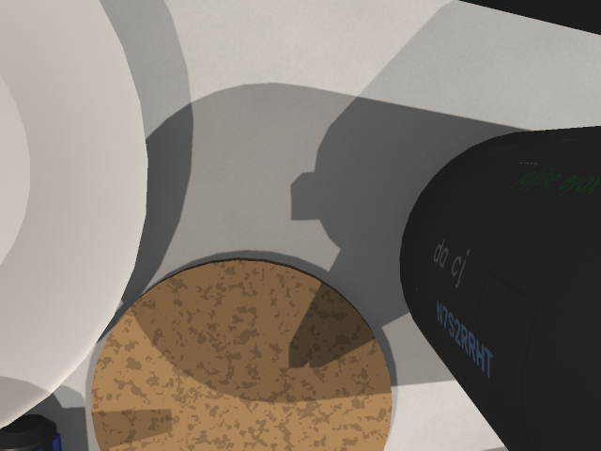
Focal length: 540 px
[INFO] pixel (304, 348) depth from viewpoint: 0.159m
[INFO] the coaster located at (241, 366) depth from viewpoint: 0.159m
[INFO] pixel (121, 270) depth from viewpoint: 0.141m
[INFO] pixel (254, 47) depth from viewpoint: 0.150m
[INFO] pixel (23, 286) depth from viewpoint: 0.149m
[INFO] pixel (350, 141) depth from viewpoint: 0.155m
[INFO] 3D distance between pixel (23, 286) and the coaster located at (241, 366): 0.065m
